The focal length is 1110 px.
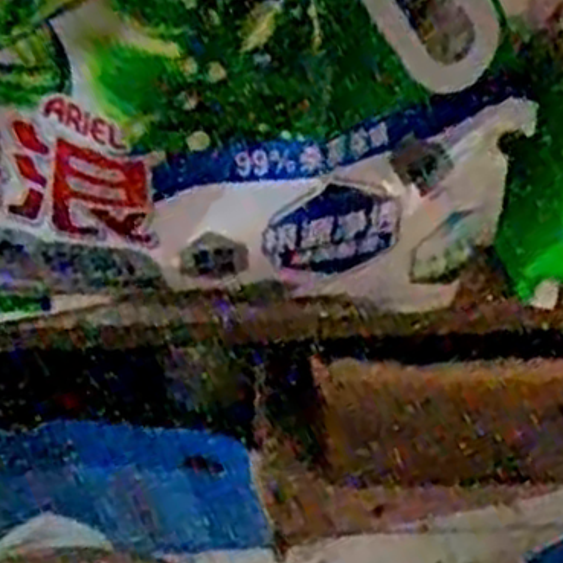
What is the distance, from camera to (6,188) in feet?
1.445

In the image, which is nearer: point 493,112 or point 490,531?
point 493,112

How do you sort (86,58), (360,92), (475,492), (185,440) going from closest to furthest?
1. (86,58)
2. (360,92)
3. (185,440)
4. (475,492)

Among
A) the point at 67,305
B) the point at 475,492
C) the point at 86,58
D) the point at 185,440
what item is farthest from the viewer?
the point at 475,492

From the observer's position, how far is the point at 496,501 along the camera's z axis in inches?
30.30

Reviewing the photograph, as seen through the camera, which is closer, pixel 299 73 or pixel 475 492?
pixel 299 73

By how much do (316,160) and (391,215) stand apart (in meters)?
0.041

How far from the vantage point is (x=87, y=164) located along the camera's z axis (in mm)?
419

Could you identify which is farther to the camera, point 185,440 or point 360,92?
point 185,440

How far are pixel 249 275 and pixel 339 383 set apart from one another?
0.159 metres

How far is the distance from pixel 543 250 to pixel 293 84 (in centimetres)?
15.6

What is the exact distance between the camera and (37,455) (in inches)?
23.70

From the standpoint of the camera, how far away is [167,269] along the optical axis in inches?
17.76

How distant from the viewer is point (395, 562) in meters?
0.780

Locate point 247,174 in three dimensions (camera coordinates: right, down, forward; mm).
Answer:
(-13, -40, 422)

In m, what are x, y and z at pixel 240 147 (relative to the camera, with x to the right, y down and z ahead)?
(-0.015, -0.050, 0.419)

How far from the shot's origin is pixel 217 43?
39.4cm

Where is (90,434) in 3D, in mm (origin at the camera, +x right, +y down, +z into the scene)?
(-102, 82, 597)

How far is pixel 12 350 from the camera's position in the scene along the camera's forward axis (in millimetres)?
548

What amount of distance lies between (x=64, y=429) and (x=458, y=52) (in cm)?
28.7

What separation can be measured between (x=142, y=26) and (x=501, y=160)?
16.7cm

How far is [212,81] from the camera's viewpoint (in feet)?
1.319

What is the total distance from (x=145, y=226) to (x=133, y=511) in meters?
0.258
